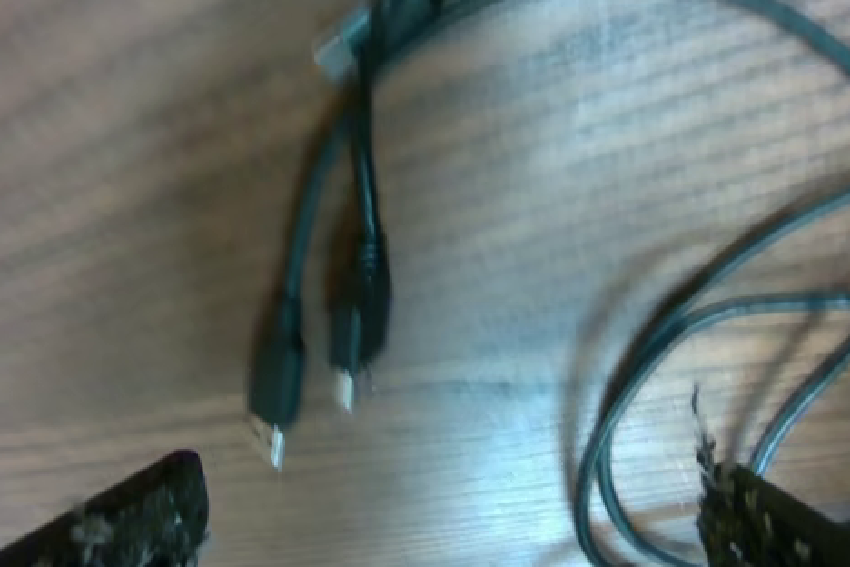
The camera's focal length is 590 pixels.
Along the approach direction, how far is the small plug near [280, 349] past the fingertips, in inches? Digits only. 2.5
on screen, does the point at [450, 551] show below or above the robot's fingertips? below
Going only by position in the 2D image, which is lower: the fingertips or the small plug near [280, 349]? the fingertips
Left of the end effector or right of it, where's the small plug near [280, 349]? left
